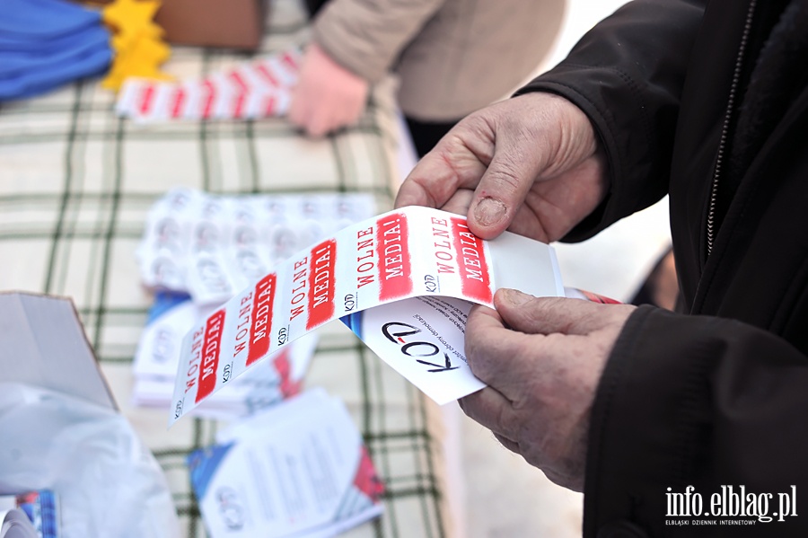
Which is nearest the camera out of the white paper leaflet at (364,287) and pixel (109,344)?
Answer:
Going with the white paper leaflet at (364,287).
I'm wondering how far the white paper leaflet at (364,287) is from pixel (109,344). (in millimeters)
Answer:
265 mm or so.
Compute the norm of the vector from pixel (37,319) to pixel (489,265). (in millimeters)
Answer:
My estimate is 203 mm.
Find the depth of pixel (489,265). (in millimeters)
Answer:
Roughly 517 mm from the viewpoint.
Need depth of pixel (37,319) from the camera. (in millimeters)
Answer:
It's 499 mm away.
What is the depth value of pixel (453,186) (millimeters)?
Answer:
Depth: 555 mm.
